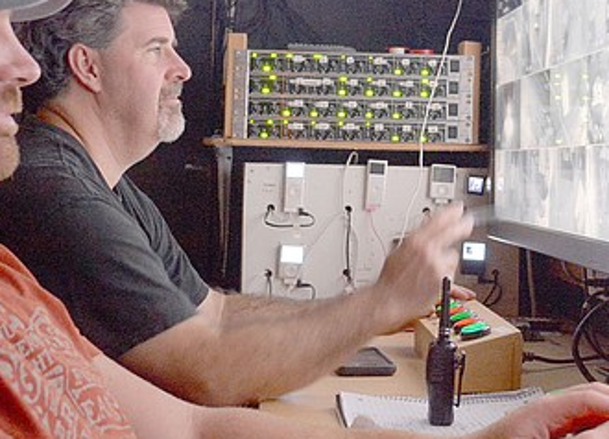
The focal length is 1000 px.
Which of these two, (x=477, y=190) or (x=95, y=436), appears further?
(x=477, y=190)

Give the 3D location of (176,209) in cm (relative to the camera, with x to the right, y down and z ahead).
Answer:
(-43, -3, 337)

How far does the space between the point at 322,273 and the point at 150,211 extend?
0.69 meters

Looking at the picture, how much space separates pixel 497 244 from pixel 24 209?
5.14 feet

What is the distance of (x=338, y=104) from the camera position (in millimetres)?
2865

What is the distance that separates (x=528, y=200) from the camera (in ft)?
6.67

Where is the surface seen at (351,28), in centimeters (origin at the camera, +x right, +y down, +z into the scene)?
(16, -65, 340)

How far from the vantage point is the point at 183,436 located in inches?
49.2

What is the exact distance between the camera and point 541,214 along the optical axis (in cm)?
192

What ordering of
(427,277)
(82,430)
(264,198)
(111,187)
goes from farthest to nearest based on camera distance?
(264,198)
(111,187)
(427,277)
(82,430)

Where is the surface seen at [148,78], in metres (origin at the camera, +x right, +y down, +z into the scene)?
(-0.32, -0.29, 2.03)

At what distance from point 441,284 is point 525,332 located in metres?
0.88

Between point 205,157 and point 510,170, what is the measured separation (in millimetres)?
1412

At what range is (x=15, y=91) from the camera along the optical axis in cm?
112

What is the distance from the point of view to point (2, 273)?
115cm

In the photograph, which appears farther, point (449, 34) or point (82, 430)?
point (449, 34)

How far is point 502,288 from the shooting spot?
279 centimetres

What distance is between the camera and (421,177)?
2.83 metres

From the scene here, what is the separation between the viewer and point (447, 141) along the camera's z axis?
2876 mm

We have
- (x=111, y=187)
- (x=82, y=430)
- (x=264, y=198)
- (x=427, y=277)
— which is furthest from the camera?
(x=264, y=198)

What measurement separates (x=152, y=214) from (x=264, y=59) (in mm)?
808

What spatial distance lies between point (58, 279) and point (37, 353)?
534mm

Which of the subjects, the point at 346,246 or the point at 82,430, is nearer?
the point at 82,430
